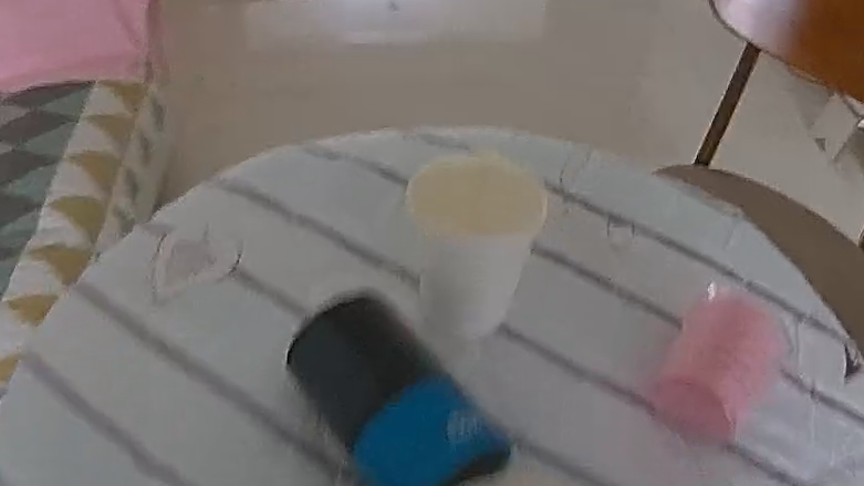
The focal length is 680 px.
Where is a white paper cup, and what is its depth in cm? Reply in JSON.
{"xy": [474, 243], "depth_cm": 32.9}
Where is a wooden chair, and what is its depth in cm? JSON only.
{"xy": [844, 60], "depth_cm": 74.4}
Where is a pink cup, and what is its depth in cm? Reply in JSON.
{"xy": [717, 366], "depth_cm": 32.5}
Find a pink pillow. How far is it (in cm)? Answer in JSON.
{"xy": [31, 32], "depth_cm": 111.3}
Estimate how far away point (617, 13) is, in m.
2.266
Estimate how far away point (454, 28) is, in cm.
210.9
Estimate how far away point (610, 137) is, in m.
1.749
